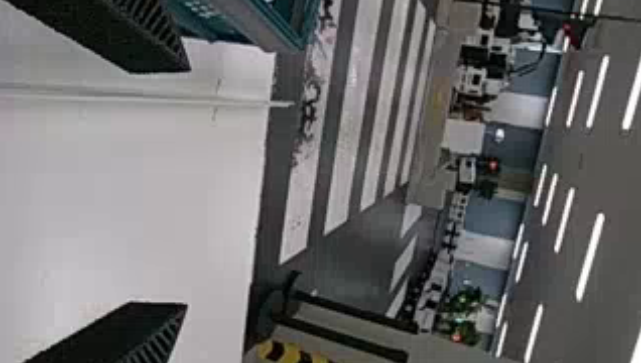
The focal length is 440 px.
depth at point 416,73	5.42 m
point 353,216 z distance from camera	4.12 m
point 390,107 or point 285,236 nearer camera	point 285,236
point 625,77 range from camera	5.93 m
camera-to-point 589,111 distance	7.71 m
point 394,230 depth from viewpoint	6.29 m
point 394,230–point 285,236 distance	3.78 m
